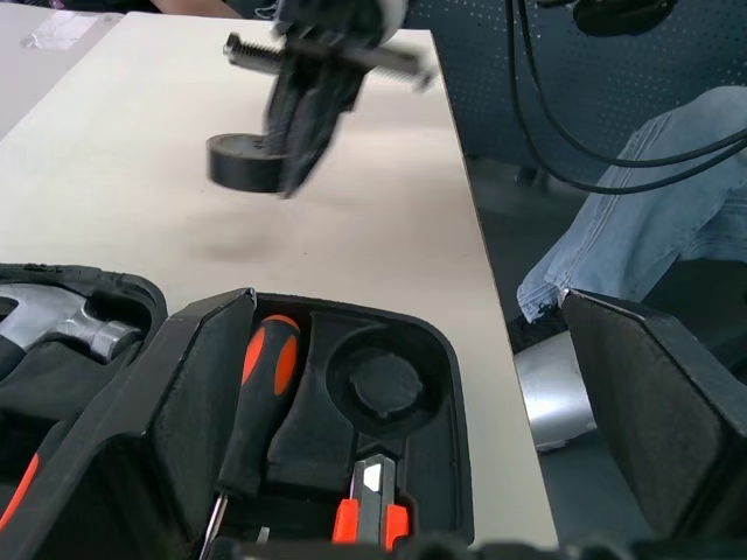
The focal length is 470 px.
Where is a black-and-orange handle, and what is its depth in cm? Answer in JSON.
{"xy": [271, 361], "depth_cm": 21.2}
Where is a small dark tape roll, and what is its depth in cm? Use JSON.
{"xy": [239, 166], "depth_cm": 25.1}
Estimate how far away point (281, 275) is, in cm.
28.6
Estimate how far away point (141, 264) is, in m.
0.286
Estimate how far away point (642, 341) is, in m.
0.074
